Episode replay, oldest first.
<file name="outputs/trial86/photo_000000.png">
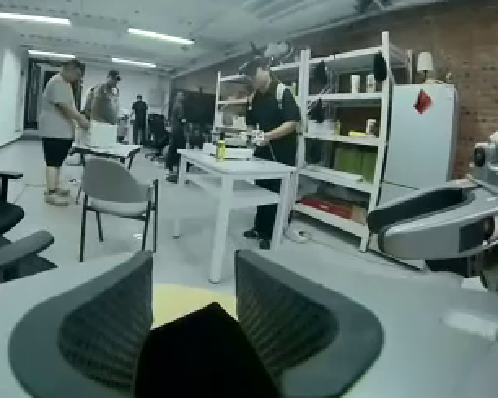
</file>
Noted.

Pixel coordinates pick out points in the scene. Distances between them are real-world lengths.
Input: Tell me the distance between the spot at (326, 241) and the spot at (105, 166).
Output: 2.12 meters
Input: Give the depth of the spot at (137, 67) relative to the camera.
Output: 4.12 meters
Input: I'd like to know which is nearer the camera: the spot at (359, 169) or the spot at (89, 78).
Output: the spot at (359, 169)
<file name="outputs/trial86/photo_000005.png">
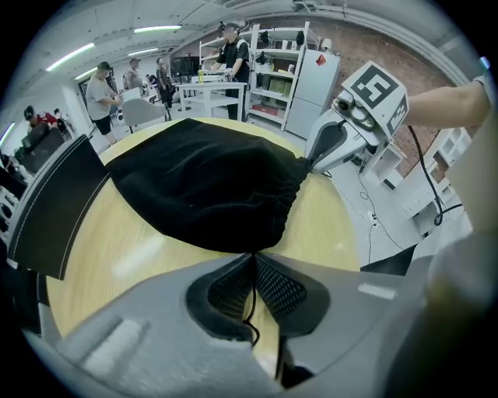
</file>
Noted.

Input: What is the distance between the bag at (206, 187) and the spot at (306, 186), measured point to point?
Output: 0.15 meters
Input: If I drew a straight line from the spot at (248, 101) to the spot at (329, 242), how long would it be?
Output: 2.84 meters
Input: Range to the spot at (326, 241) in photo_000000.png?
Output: 2.53 meters
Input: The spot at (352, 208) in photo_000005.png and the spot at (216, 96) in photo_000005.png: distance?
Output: 2.28 meters
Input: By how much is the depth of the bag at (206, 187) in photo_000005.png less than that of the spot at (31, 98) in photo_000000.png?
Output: 3.81 meters
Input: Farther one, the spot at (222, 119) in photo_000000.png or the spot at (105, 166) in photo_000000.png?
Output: the spot at (222, 119) in photo_000000.png
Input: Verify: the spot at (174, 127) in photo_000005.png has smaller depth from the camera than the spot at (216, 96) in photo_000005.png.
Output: yes
